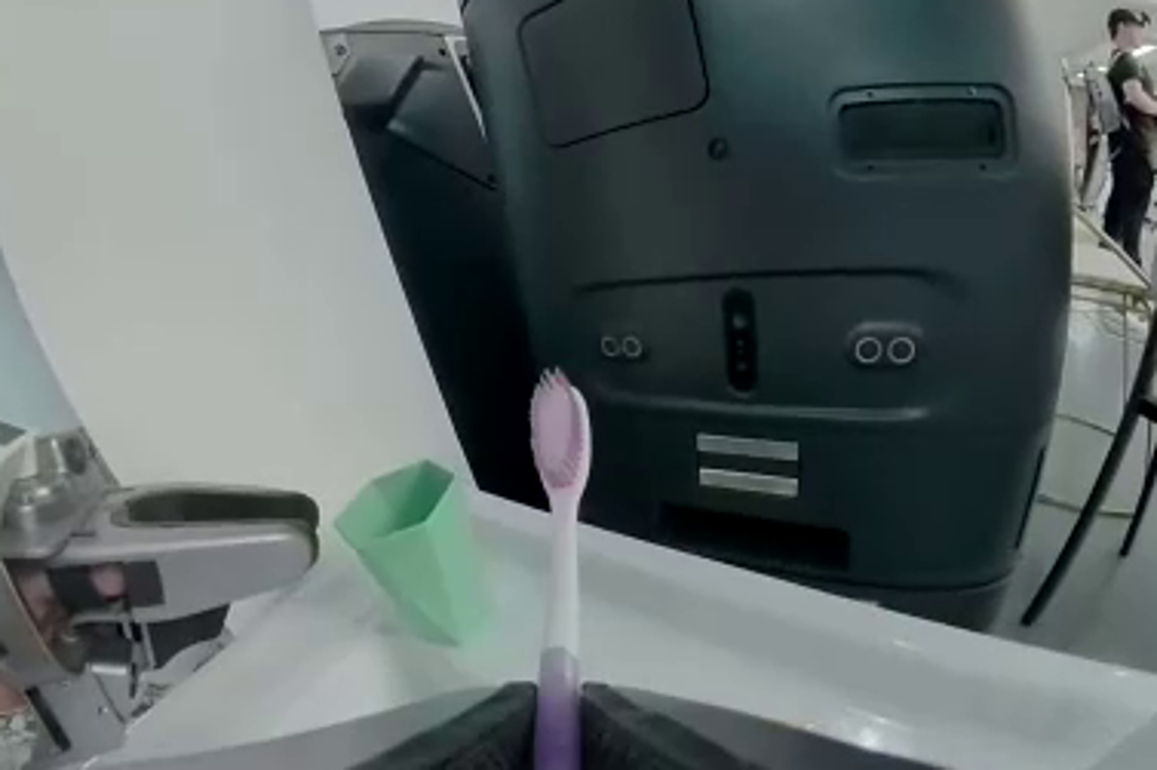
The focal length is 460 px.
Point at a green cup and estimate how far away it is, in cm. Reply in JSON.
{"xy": [434, 541], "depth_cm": 21.6}
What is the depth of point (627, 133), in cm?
32.8
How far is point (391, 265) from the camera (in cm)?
33.1
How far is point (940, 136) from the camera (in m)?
0.220
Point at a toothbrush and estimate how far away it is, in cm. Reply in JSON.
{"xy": [563, 443], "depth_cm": 13.1}
